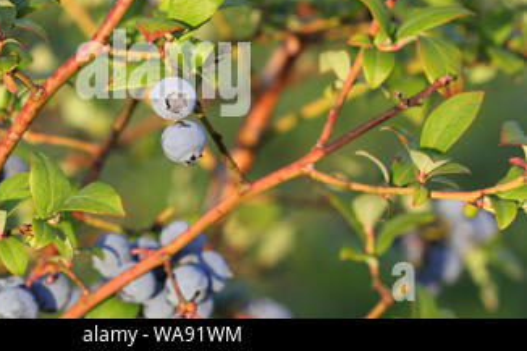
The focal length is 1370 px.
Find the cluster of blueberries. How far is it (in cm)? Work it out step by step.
Position in the image: (155, 282)
Endpoints: (92, 257), (223, 285)
Apparent span = sqrt((223 - 92)^2 + (285 - 257)^2) = 134 px
Actual span: about 4.1 cm
Depth = focal length * actual span / apparent span = 1370 * 4.1 / 134 = 41.9 cm
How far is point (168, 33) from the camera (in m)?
0.363
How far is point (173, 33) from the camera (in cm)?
36.9
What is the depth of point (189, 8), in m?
0.369
